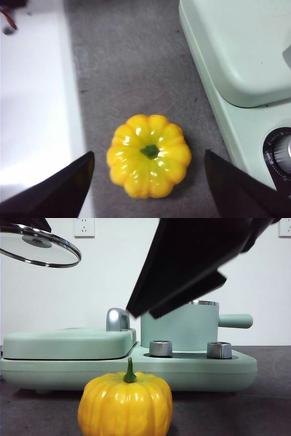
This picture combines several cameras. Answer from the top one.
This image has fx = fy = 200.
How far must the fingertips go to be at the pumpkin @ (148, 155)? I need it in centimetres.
The pumpkin @ (148, 155) is 6.0 cm away.
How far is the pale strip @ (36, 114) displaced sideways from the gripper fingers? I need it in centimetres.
Roughly 13.8 cm left.
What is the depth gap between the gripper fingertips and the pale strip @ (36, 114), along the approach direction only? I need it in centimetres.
12.9 cm or so.
